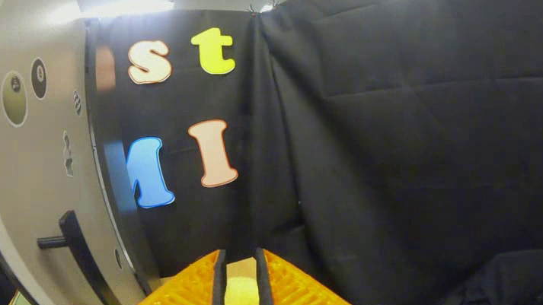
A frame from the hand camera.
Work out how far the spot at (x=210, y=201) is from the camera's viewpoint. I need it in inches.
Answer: 15.1
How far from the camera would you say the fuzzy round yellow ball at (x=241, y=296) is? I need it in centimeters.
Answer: 24.1
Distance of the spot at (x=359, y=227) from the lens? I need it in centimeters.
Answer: 36.3
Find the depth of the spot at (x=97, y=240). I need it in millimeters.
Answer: 98
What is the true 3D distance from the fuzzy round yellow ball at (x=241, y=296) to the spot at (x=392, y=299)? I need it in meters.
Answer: 0.289
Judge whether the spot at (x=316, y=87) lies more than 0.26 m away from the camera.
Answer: Yes.
